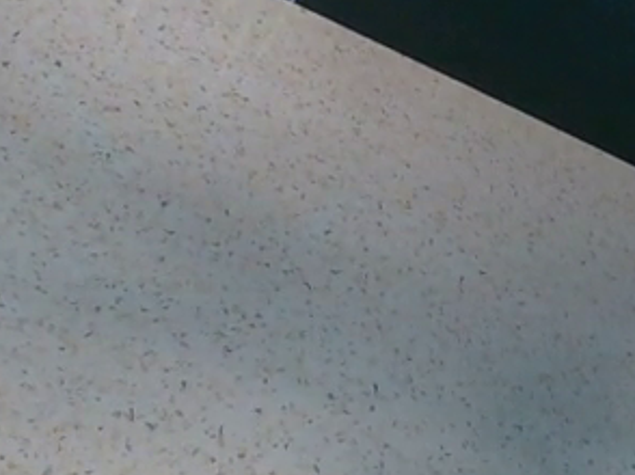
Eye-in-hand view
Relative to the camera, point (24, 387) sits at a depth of 13.1 in.
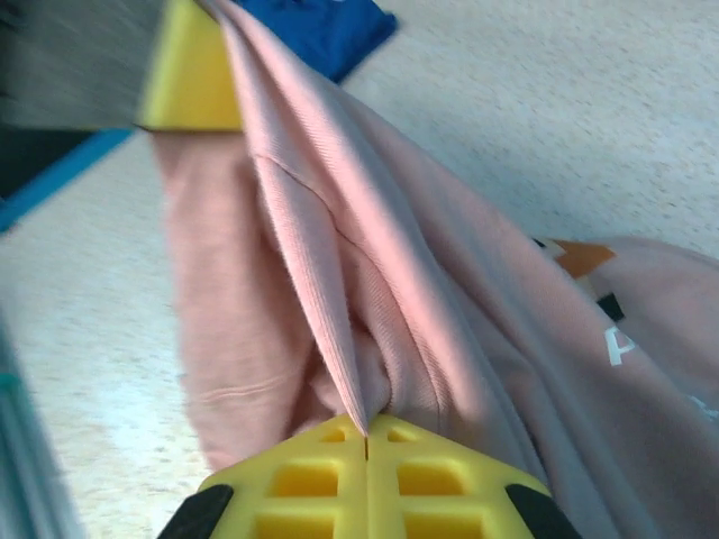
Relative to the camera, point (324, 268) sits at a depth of 3.6 in.
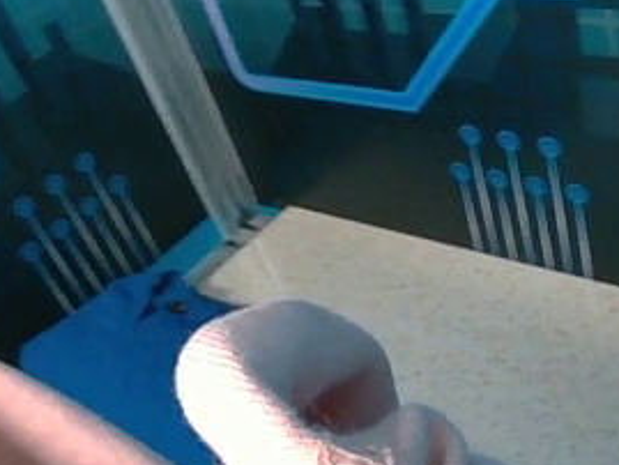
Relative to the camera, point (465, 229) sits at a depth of 31.2 in.
